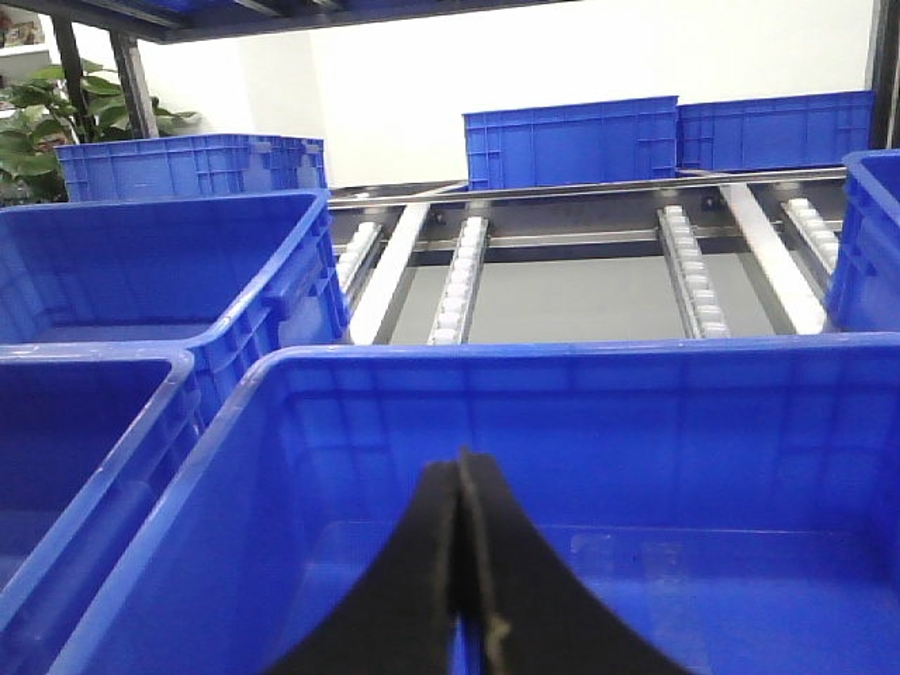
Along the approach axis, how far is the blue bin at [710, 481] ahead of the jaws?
around 30.4 cm

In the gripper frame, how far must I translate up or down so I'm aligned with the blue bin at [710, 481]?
19.7 cm down

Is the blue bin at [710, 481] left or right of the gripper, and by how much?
17.8 cm to the right

